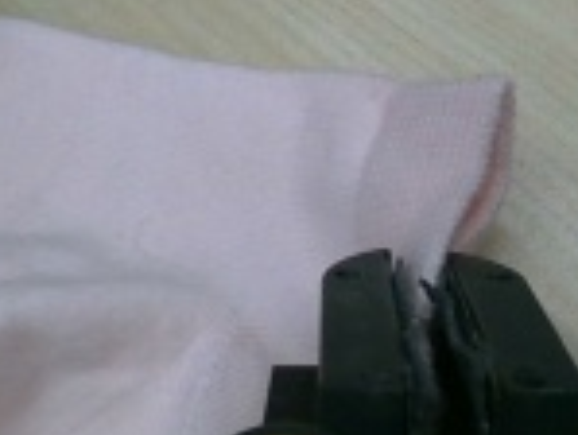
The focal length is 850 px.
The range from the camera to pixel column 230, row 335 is 3.8 inches.
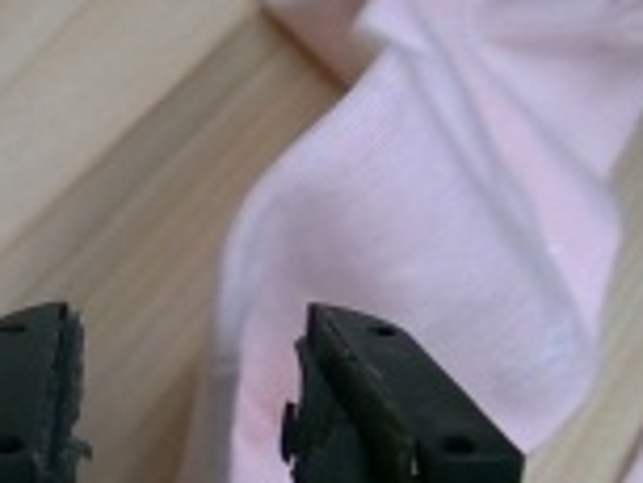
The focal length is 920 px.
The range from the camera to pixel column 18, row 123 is 5.4 inches.
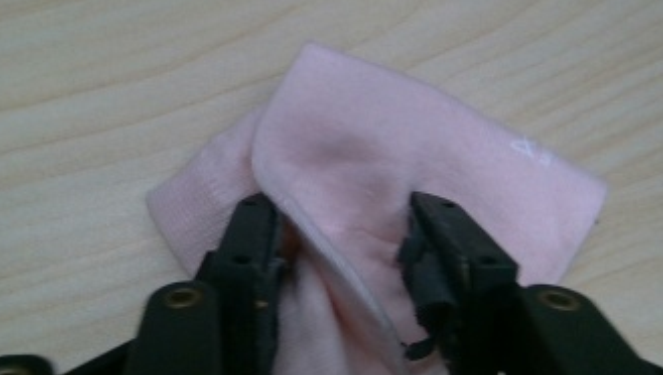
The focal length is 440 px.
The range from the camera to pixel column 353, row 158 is 4.1 inches.
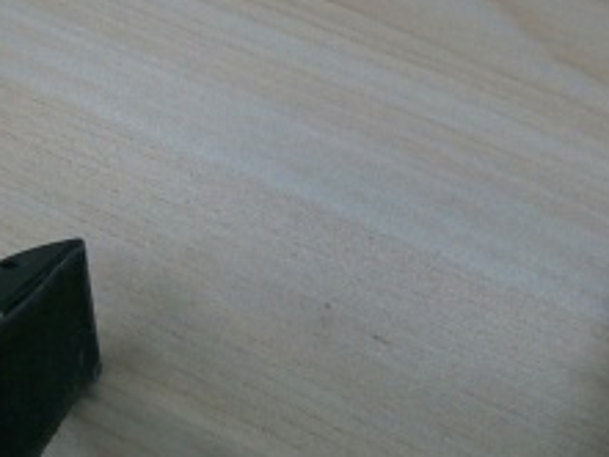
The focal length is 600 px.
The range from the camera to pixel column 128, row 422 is 3.8 inches.
